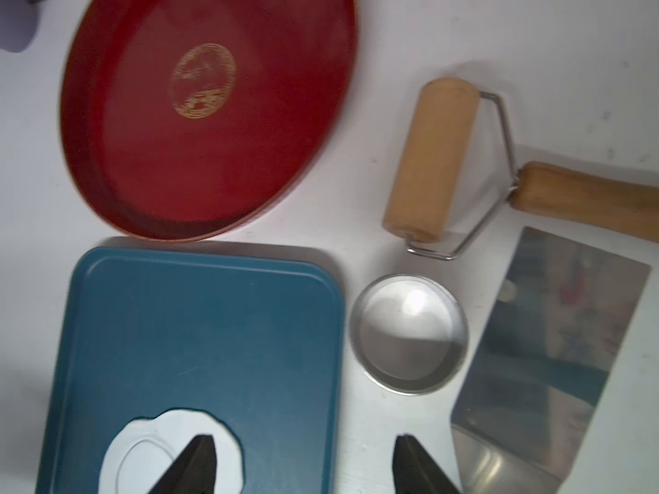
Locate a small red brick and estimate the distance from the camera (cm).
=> no small red brick in this image
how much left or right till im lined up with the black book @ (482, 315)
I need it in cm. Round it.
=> black book not visible
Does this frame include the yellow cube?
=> no
